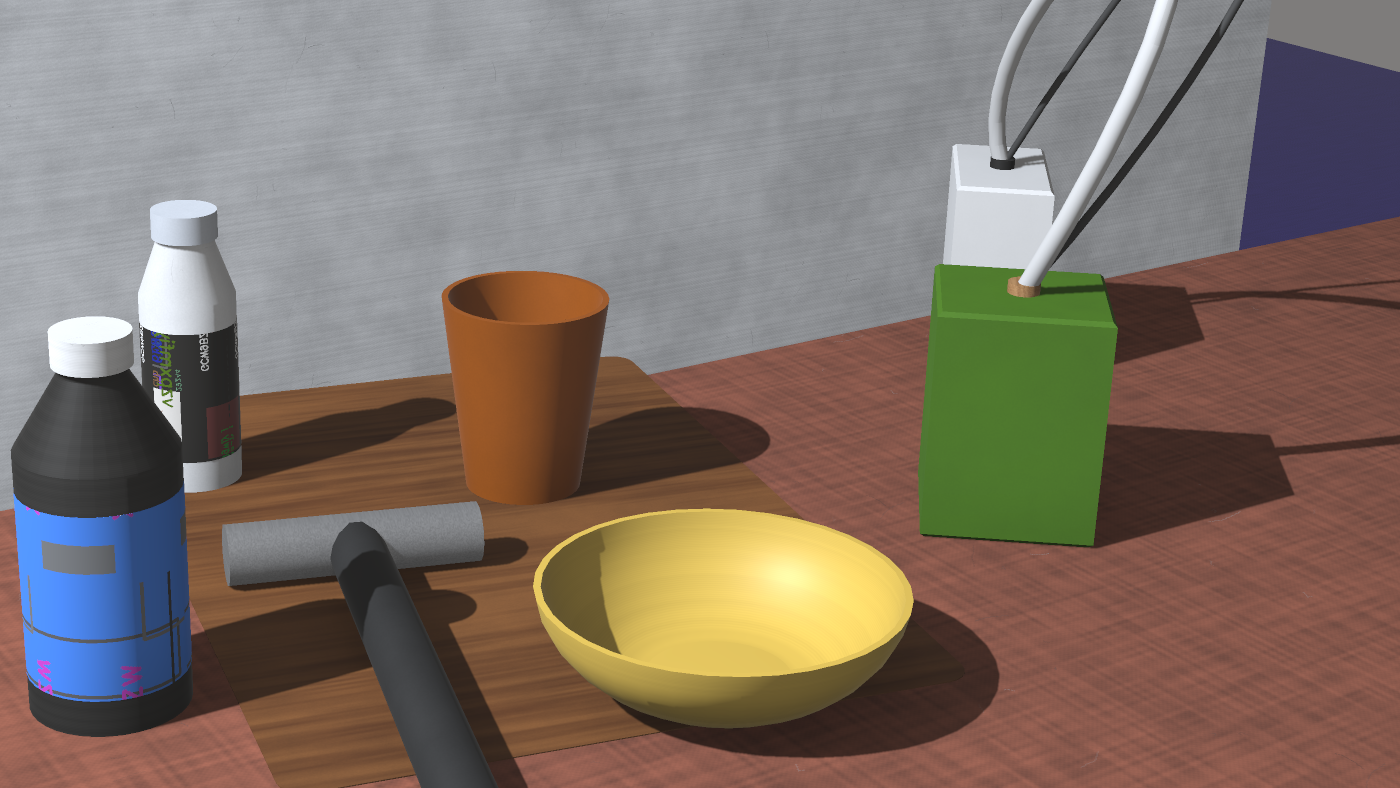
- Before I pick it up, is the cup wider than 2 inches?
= Yes
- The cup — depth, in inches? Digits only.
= 41.1
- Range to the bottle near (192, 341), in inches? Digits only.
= 41.2
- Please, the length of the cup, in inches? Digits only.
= 4.5
